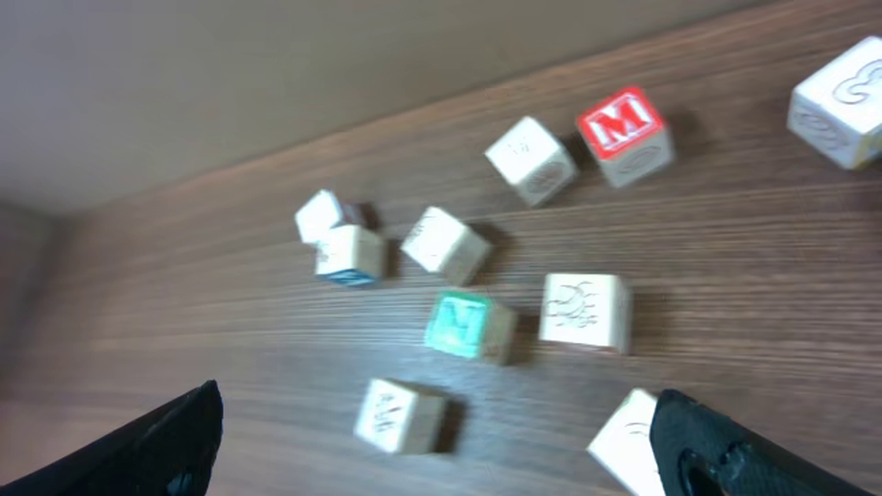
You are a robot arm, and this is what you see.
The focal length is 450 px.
In the wrist camera's image, what's the vertical gap between the red-faced cube at (623, 128) and the gripper's pointing direction?
Estimate: 3.4cm up.
How far above or below the gripper's pointing line is the pale wooden cube at (403, 411) in the wrist camera image?
Offset is 9.7cm down.
Which way, and how far, should the hand shift sideways to be centered on the pale wooden cube at (403, 411)?
Best guess: 1.7cm to the left.
Compared with the jaws, is the red-faced cube at (623, 128) on the left or the right?
Confirmed: right.
What forward distance along the approach axis separates the fingertips from the pale wooden cube at (403, 411)?
Approx. 9.8cm.
Along the approach axis only, how far from the fingertips to the red-faced cube at (623, 128)?
14.4cm ahead.
